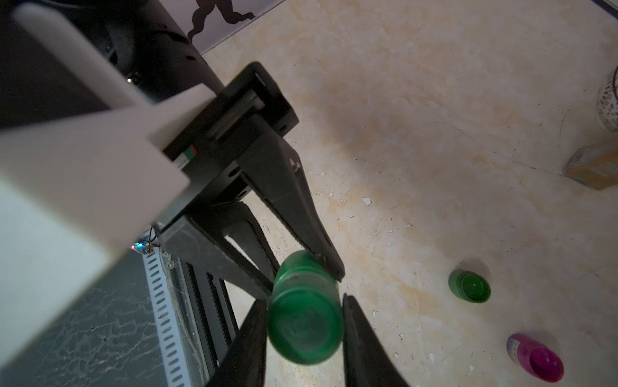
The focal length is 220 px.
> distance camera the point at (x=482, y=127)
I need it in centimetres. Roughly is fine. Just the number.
32
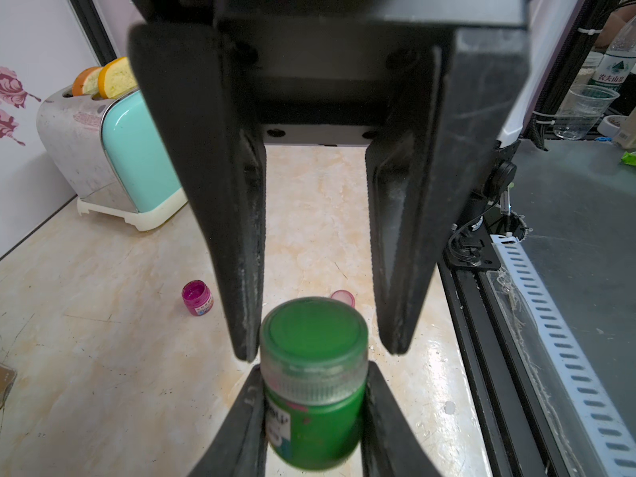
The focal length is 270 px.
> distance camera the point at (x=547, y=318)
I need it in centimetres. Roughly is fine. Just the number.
34
